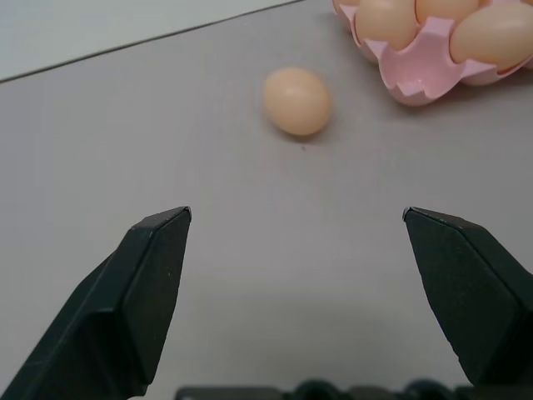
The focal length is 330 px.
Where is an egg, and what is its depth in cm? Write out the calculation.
Location: (296, 97)
Edge pixels: (262, 102), (332, 102)
Size in the image = 332 - 262 = 70 px
Real size ≈ 4.2 cm
Depth = focal length * real size / size in the image = 330 * 4.2 / 70 = 19.8 cm
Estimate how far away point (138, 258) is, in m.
0.067
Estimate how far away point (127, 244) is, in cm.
7.1
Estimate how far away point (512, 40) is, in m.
0.191
